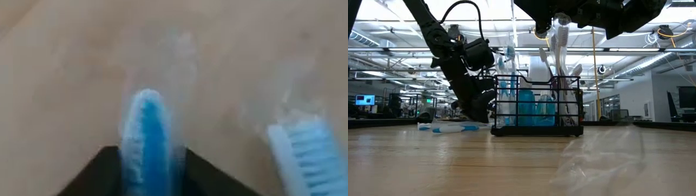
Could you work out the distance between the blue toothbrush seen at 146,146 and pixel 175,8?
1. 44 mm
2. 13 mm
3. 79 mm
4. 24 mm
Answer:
1.
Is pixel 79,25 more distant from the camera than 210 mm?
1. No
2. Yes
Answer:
1.
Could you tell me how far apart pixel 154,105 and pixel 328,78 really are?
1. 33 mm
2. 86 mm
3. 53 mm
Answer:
3.
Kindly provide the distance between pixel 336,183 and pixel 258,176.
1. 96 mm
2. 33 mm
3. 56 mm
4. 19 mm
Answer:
4.
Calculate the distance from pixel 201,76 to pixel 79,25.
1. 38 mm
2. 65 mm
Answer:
1.
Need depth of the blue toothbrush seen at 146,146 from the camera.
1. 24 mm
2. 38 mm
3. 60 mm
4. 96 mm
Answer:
4.
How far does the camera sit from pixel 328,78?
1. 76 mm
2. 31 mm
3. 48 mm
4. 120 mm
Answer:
4.
